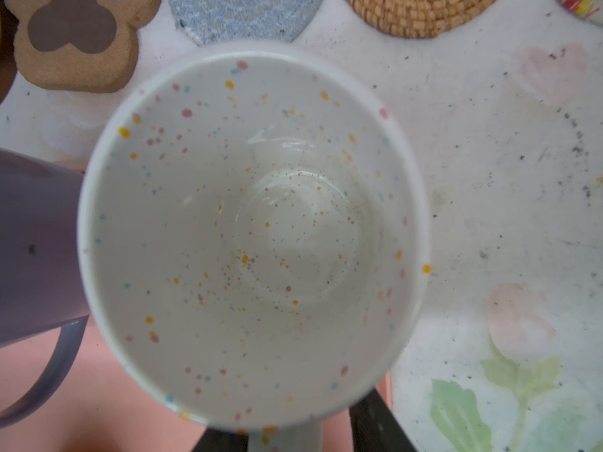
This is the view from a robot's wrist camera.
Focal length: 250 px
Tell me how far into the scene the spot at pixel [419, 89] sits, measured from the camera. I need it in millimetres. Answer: Approx. 149 mm
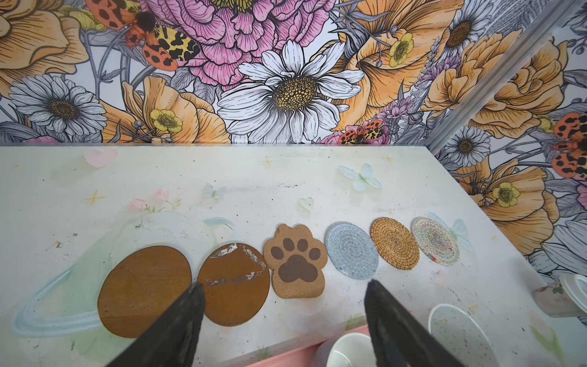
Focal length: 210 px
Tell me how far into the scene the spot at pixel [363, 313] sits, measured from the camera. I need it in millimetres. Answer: Approx. 339 mm
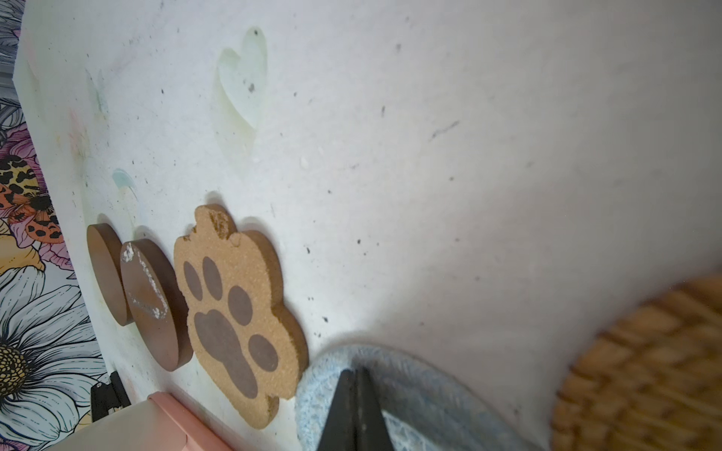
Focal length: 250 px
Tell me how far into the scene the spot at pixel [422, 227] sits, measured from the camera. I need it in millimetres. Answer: Approx. 77 mm
